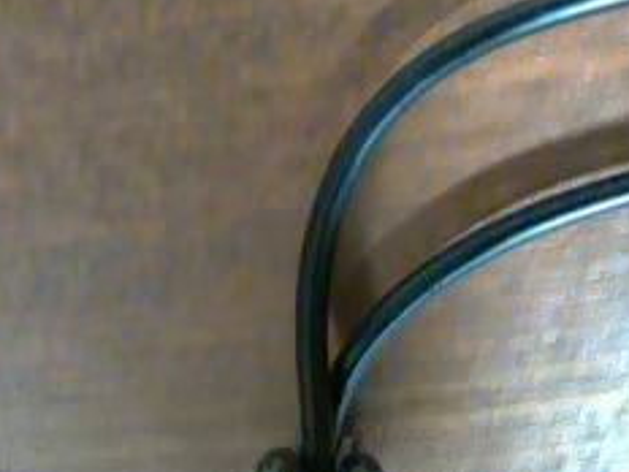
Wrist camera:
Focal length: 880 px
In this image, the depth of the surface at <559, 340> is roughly 9.5 cm.
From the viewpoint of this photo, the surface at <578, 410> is 9.6 cm away.
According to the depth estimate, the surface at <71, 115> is 9.5 cm from the camera.
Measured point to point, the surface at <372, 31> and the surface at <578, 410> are 4.7 cm apart.
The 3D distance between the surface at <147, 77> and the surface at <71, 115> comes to 0.9 cm.
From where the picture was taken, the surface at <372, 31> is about 9.1 cm away.
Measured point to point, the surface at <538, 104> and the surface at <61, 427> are 6.4 cm apart.
